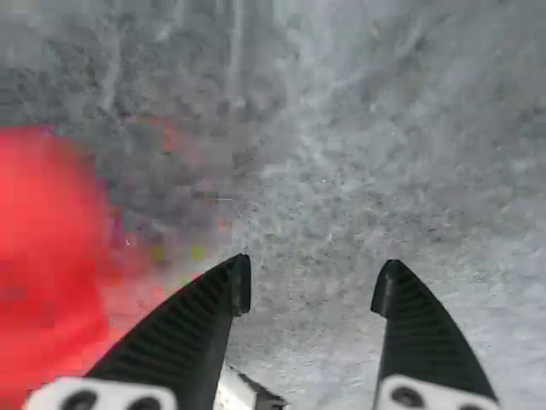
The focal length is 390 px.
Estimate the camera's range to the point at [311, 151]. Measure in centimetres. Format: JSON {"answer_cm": 15.4}
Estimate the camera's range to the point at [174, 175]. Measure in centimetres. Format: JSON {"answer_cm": 17.1}
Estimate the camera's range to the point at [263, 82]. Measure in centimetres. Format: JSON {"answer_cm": 13.9}
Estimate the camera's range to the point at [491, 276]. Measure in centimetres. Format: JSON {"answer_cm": 18.3}
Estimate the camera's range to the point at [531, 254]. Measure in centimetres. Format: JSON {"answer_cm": 17.2}
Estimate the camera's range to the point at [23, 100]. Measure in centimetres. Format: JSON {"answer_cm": 15.7}
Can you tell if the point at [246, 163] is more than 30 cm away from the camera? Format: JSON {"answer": false}
